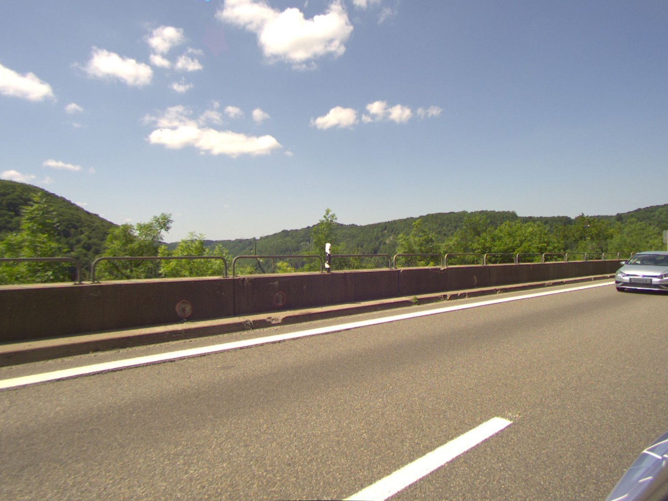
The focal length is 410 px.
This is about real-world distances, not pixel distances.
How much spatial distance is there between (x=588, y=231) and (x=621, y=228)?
15.6ft

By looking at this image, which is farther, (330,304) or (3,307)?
(330,304)

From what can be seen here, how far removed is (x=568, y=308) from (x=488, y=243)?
18.3 m

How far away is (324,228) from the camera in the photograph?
15.7 metres

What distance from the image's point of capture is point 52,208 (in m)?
10.6

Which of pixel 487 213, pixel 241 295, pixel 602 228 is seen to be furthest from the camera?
pixel 602 228

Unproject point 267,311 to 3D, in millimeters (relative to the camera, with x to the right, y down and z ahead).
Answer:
(-1339, 1177, 8292)

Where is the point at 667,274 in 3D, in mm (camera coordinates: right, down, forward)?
(11189, 772, 14241)

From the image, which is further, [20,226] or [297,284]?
[20,226]

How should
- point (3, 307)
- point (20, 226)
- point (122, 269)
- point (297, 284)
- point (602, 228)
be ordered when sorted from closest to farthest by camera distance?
1. point (3, 307)
2. point (297, 284)
3. point (20, 226)
4. point (122, 269)
5. point (602, 228)

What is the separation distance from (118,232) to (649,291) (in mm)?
19218

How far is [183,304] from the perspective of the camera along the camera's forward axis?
724cm

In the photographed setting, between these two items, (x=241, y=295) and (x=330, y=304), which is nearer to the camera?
(x=241, y=295)

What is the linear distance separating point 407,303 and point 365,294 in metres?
1.10

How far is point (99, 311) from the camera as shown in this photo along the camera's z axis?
6328 millimetres

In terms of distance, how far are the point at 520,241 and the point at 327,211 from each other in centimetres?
1778

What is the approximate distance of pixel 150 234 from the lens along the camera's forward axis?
50.6ft

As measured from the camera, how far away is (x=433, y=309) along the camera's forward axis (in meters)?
9.82

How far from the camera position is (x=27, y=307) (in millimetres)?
5715

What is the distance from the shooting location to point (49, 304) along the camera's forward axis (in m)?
5.89

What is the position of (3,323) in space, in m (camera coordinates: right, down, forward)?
(-4.50, 0.96, 5.54)

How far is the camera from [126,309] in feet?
21.6

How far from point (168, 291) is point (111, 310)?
0.92 metres
